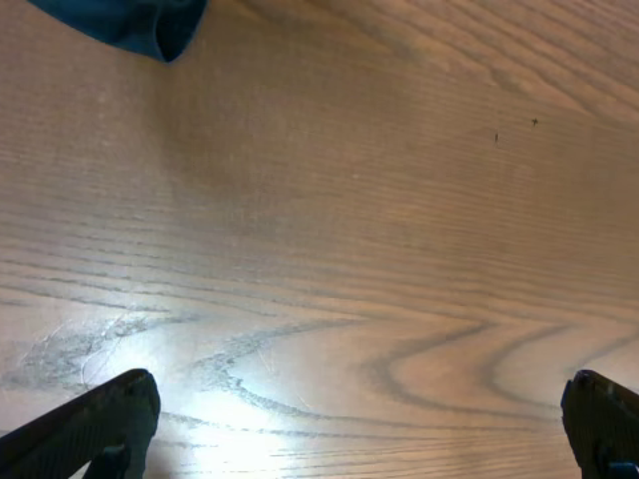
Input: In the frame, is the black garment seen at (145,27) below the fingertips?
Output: No.
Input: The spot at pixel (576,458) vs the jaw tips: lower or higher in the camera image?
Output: The spot at pixel (576,458) is lower in the camera image.
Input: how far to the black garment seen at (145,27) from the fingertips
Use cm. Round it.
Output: Something like 22 cm.
